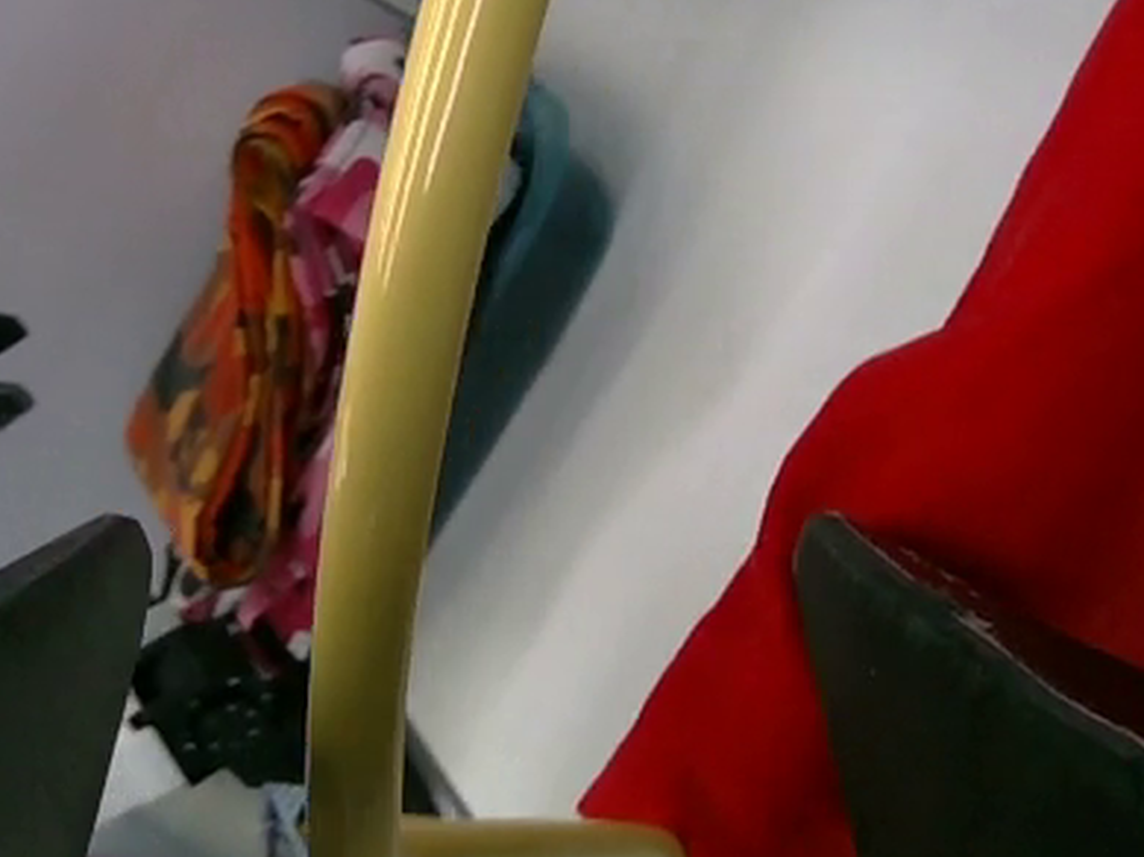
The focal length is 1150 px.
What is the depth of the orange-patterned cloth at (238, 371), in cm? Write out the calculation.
Real span ≈ 26.8 cm
Endpoints: (180, 556), (328, 85)
Span in the image = √((328 − 180)² + (556 − 85)²) = 494 px
Depth = focal length × real span / span in the image = 1150 × 26.8 / 494 = 62.4 cm
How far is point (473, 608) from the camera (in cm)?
70.6
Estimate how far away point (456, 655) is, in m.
0.70
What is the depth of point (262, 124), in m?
0.58
